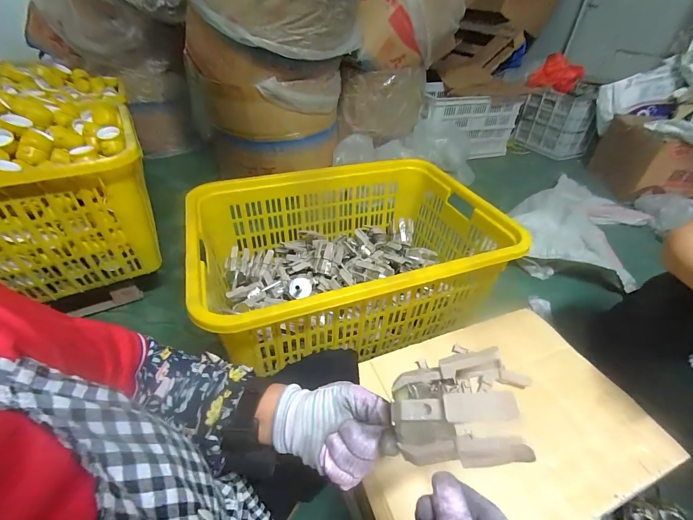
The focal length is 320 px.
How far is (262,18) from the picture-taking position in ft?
3.311

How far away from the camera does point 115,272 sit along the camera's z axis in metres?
0.938

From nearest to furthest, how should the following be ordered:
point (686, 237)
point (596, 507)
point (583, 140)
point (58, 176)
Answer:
point (596, 507) → point (686, 237) → point (58, 176) → point (583, 140)

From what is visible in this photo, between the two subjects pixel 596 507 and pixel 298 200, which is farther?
pixel 298 200

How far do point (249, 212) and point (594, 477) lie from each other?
999 millimetres

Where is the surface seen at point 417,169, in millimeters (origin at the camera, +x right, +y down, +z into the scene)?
(250, -321, 1141)

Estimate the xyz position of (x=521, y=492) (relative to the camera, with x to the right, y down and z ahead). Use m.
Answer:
(0.252, 0.335, 0.464)

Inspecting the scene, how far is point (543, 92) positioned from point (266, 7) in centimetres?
187.0

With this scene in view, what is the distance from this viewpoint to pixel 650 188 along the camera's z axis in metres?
1.687

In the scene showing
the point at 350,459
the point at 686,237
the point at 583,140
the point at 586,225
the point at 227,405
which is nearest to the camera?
the point at 350,459

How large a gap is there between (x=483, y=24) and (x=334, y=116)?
62.71 inches

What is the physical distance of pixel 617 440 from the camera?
1.735 feet

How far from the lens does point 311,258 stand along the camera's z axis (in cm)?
106.9

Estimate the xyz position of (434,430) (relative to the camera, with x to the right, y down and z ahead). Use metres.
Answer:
(0.072, 0.139, 0.262)

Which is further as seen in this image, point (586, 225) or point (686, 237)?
point (586, 225)

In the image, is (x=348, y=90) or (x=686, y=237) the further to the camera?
(x=348, y=90)

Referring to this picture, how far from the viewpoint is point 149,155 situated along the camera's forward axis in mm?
1887

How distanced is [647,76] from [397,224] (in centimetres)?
189.6

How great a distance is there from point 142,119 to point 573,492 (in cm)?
222.8

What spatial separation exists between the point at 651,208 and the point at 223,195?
2.110 m

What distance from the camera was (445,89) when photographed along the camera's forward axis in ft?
6.905

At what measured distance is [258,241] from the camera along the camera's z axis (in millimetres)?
1094

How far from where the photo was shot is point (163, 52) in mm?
1463
